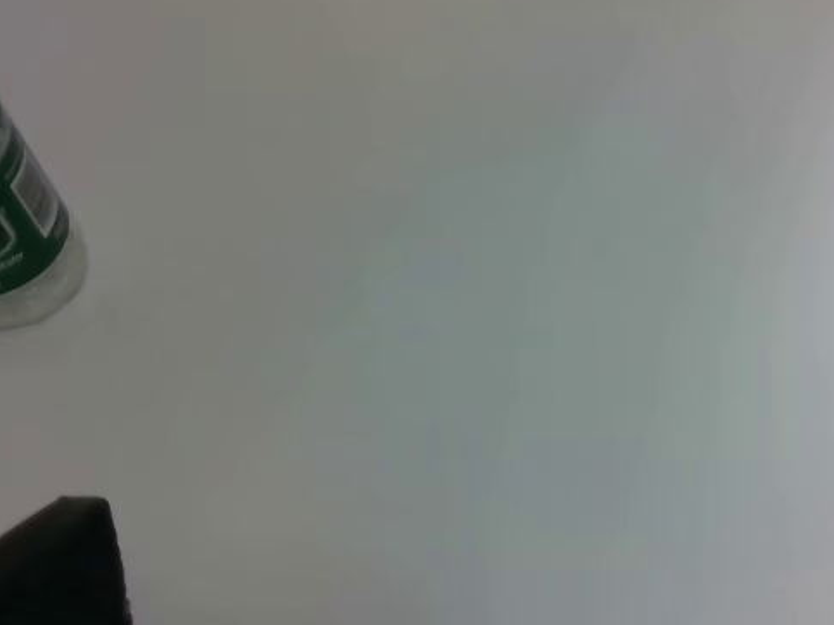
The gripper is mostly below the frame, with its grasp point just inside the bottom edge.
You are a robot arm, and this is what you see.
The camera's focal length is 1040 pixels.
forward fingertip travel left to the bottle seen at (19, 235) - 274 mm
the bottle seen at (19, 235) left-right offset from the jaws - left 194 mm
